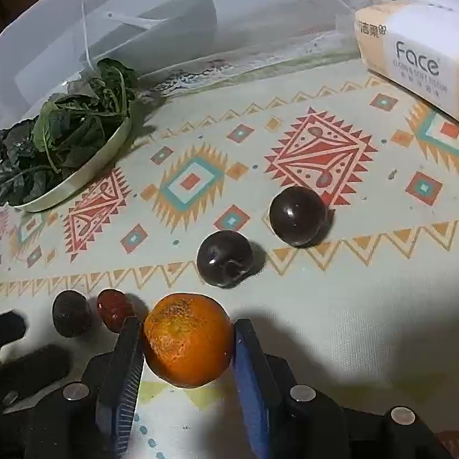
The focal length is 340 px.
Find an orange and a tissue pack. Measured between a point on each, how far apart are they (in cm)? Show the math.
Orange: at (187, 330), depth ≈ 10.6 cm
Tissue pack: at (449, 70), depth ≈ 13.0 cm
Offset in the image plane ≈ 19.3 cm
Depth offset = 13.0 − 10.6 = 2.4 cm
Total distance = √(offset in the image plane² + depth offset²) = √(19.3² + 2.4²) = 19.4 cm
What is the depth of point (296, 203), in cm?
15.3
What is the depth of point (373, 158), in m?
0.175
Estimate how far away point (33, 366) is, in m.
0.138
